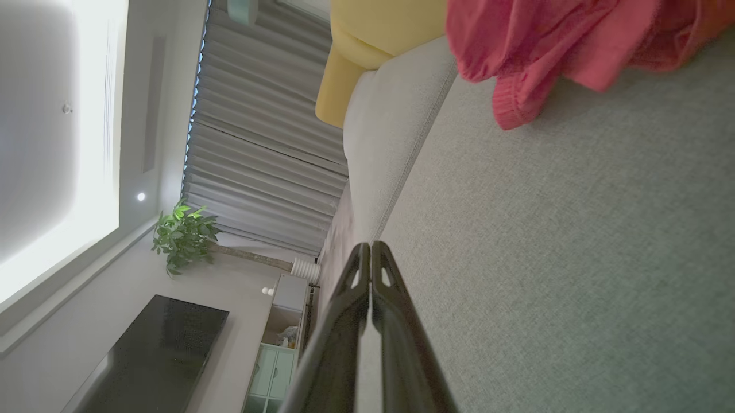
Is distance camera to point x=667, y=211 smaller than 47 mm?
no
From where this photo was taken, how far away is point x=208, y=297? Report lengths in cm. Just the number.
299.8
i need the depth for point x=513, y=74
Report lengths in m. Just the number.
0.166
